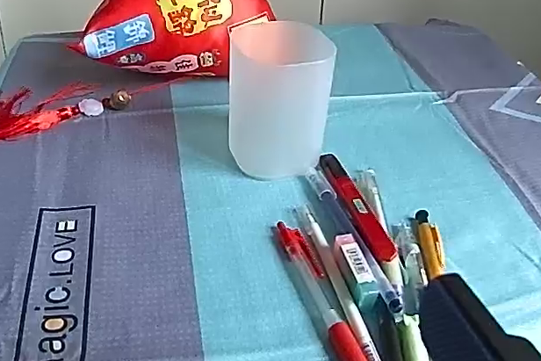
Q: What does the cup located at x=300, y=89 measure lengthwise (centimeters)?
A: 11.4
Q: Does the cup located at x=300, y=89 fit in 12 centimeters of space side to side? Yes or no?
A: Yes
